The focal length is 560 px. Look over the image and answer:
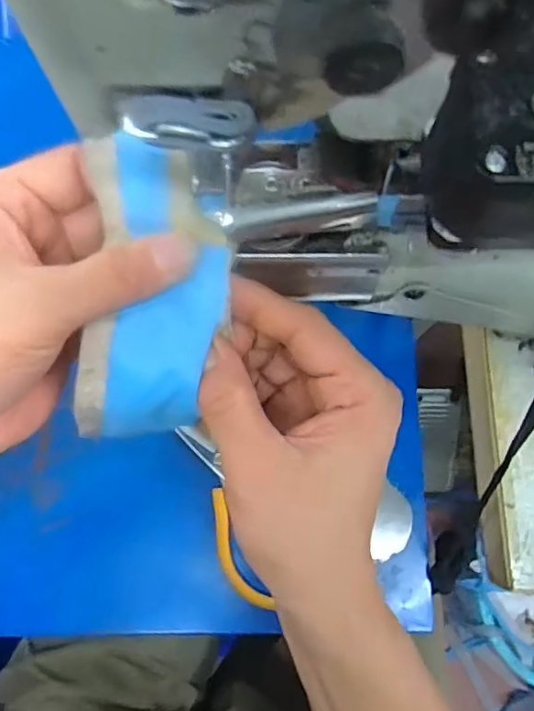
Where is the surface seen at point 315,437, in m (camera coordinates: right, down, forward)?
(0.019, 0.033, 0.221)

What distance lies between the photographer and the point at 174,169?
21.7 cm

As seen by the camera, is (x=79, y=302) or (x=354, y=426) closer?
(x=79, y=302)

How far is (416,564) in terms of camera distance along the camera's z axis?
449 mm

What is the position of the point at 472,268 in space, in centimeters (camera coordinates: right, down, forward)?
(9.0, -3.8, 24.3)

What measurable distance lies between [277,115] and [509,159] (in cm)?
6.0

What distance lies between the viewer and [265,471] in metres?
0.21

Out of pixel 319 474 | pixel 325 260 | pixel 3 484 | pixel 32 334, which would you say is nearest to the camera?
pixel 32 334

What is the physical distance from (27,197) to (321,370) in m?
0.13

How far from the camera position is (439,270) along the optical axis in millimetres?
244

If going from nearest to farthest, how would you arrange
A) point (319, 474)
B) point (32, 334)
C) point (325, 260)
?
1. point (32, 334)
2. point (319, 474)
3. point (325, 260)

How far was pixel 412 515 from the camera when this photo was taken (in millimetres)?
454

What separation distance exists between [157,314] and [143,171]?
0.06 metres

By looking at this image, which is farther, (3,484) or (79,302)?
(3,484)

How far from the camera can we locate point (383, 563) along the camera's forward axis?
44.5 centimetres

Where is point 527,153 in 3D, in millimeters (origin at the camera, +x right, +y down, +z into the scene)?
(63, -49, 135)

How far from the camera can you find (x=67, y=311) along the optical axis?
0.634 feet

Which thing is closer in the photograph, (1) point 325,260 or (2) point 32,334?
(2) point 32,334

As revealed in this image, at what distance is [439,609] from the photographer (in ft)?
3.44

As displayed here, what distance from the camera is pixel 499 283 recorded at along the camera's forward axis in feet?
0.82

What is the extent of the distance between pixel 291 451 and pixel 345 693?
0.11m

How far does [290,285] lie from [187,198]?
0.211 feet

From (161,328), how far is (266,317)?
4.3 centimetres
